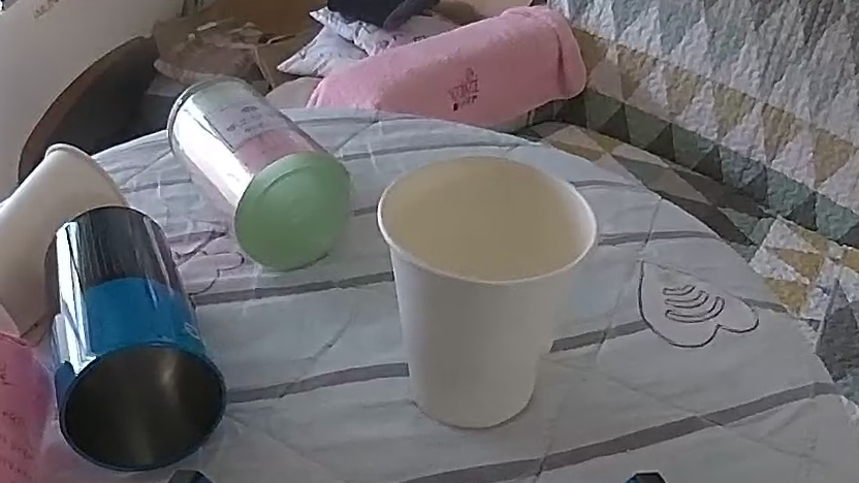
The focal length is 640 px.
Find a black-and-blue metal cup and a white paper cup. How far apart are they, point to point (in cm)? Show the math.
Black-and-blue metal cup: pixel (141, 391), depth ≈ 21.4 cm
White paper cup: pixel (485, 237), depth ≈ 22.0 cm
Gap in the image plane ≈ 13.4 cm
Depth gap = 22.0 − 21.4 = 0.6 cm
Straight-line distance = √(gap in the image plane² + depth gap²) = √(13.4² + 0.6²) = 13.4 cm
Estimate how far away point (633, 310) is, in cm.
29.5
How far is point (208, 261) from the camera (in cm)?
33.4
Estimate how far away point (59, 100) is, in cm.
145.8
